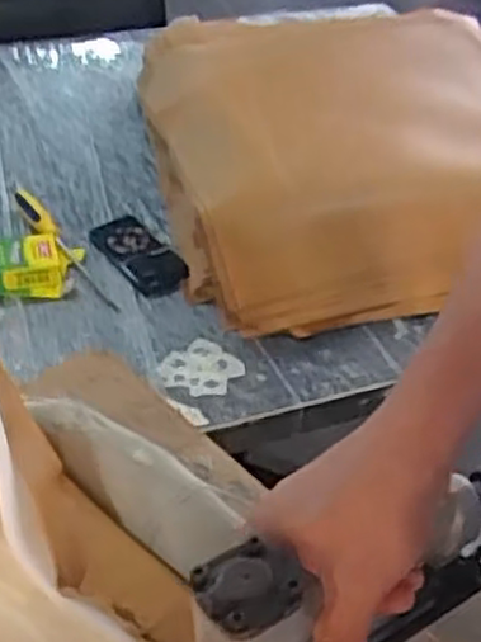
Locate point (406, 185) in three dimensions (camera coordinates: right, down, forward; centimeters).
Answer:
(23.5, -19.0, 132.2)

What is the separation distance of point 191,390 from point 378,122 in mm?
491

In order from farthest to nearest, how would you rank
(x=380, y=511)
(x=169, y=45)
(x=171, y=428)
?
(x=169, y=45) → (x=171, y=428) → (x=380, y=511)

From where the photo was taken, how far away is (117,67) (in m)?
1.820

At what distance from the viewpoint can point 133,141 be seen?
160.7 cm

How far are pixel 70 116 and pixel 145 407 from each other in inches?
40.44

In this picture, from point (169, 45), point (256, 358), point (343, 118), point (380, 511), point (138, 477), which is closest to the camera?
point (380, 511)

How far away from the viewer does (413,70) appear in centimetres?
145.2

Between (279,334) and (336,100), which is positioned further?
(336,100)

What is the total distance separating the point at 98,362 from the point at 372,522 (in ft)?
1.389

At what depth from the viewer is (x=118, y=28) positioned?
191.1 centimetres

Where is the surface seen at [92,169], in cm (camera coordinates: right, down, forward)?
(-23.6, -24.0, 153.4)

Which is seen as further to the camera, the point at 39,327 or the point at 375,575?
the point at 39,327

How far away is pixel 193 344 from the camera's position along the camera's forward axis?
1255 mm

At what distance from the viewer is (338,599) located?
43.4 cm

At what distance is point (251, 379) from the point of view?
121.1 centimetres

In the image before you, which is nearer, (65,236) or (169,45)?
(65,236)

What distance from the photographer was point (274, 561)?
16.89 inches

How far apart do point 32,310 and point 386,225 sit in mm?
500

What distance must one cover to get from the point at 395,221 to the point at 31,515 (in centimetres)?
85.3

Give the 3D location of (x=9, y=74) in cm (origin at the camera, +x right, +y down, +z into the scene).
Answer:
(-41.6, -44.3, 176.2)

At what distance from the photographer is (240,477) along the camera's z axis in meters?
0.717

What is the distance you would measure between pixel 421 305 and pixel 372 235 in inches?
4.83
